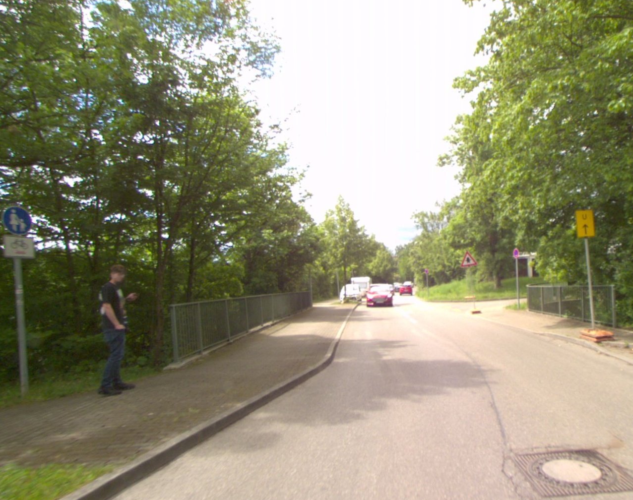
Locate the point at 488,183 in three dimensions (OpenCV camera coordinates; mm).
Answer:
(5208, -1998, 12987)

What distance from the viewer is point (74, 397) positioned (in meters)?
7.63

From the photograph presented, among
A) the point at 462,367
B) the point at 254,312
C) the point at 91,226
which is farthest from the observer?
the point at 254,312

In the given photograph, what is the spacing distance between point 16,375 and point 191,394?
570 centimetres

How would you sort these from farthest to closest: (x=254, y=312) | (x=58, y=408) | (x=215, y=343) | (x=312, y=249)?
(x=312, y=249), (x=254, y=312), (x=215, y=343), (x=58, y=408)

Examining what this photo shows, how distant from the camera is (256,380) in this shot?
25.5 ft

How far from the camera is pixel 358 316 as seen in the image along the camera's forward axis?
2298 cm

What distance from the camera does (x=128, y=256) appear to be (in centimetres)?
1370

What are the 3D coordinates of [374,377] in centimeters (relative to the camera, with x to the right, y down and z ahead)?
(108, 228, 786)

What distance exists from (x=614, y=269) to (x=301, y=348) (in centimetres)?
845

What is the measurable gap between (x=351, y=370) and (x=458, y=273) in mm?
48692

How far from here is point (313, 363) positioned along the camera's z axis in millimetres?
9128

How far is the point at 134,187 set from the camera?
8.10m

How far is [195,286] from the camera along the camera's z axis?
1453 cm

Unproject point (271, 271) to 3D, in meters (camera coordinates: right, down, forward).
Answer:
(-2.10, 1.17, 24.67)

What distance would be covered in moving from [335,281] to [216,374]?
4797 centimetres

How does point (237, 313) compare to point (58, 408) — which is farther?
point (237, 313)

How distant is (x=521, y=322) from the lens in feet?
48.4

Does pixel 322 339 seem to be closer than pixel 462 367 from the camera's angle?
No

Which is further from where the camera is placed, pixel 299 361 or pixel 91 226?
pixel 91 226

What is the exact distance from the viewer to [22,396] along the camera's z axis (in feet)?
27.8

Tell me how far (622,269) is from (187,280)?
440 inches

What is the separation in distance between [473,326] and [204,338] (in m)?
9.05
